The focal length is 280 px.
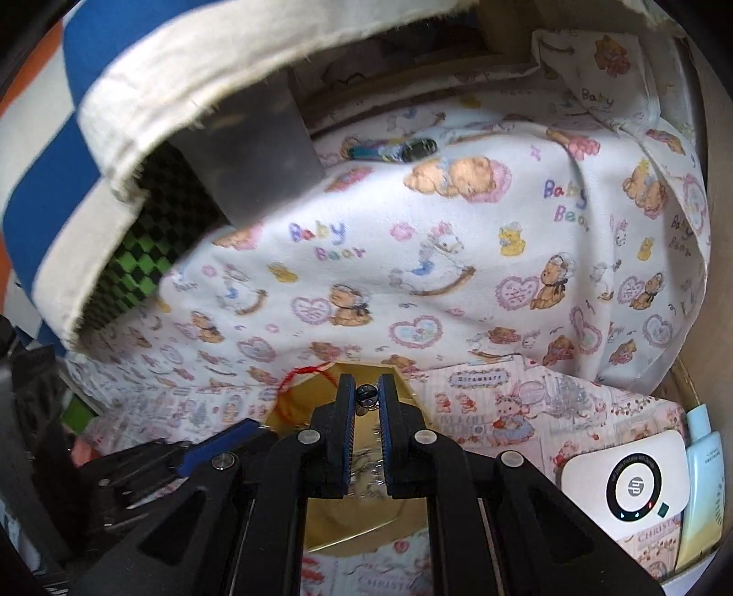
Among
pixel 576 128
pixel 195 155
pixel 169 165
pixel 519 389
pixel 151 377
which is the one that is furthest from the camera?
pixel 151 377

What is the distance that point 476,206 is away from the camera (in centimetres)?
11.7

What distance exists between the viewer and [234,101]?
4.45 inches

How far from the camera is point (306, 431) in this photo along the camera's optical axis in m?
0.081

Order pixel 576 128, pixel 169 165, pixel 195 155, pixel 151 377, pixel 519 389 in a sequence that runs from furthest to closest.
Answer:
pixel 151 377
pixel 169 165
pixel 519 389
pixel 195 155
pixel 576 128

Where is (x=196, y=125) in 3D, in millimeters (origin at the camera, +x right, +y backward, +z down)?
(-65, -75, -70)

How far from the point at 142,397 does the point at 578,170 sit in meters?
0.571

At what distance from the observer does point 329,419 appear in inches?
3.61

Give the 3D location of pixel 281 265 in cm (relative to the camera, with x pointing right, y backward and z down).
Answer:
(-5.0, -15.9, -2.5)

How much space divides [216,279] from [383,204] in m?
0.126

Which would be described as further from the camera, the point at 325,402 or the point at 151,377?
the point at 151,377

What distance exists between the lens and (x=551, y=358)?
0.610 ft

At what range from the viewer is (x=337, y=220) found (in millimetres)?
132

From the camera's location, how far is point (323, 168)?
181 millimetres

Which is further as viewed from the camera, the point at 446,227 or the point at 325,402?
the point at 325,402

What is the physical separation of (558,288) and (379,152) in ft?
0.439

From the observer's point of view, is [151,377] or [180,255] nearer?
[180,255]

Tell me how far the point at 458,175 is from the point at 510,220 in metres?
0.034

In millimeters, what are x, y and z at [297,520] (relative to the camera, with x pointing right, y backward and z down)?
(-16, -49, 48)

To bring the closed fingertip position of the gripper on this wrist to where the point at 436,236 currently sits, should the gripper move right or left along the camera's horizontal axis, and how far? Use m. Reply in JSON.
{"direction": "right", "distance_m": 0.032}

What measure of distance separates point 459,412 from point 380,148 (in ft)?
0.568

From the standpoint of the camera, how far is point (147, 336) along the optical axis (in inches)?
9.52

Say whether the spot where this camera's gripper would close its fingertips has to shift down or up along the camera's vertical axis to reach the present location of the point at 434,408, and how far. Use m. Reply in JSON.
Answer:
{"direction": "down", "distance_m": 0.032}

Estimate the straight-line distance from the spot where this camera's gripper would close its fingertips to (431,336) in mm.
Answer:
76

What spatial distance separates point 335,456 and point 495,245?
0.389 ft

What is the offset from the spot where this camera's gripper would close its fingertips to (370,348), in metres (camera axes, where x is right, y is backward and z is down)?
(0.002, -0.076, -0.008)

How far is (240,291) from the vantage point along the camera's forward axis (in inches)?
7.14
